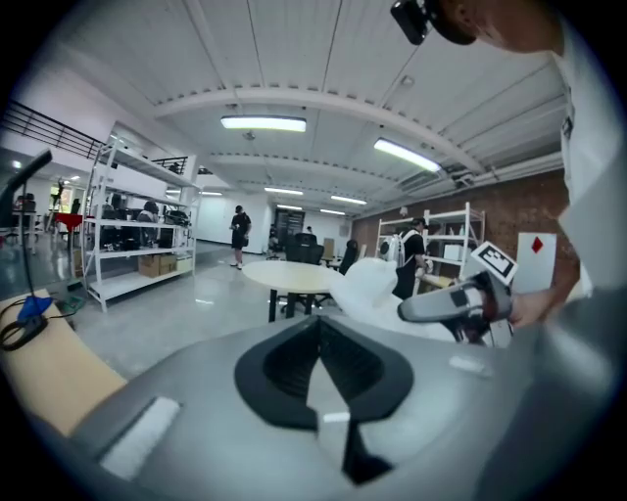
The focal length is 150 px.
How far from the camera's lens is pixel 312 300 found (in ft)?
4.786

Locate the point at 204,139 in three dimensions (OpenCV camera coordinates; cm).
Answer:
(-220.0, -209.8, 212.4)

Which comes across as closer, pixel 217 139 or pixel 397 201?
pixel 217 139

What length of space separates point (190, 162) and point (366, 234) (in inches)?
217.26

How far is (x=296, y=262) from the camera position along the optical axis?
6.037 feet

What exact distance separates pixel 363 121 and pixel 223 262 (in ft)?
14.787

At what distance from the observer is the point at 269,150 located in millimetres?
2679

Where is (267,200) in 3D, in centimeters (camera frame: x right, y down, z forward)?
(-165.7, -157.4, 485.8)

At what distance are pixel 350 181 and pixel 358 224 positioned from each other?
2.210 meters

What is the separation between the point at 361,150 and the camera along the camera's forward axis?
7.803 ft

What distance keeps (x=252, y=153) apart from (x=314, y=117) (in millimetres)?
1756

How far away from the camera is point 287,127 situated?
1531 mm

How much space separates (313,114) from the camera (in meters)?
1.661

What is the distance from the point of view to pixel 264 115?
4.491 ft

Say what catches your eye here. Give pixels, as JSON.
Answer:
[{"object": "soap dish", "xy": [367, 290]}]

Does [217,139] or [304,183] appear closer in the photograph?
[217,139]

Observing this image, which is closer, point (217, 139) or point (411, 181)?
point (217, 139)

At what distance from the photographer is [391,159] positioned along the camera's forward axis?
245.1 centimetres
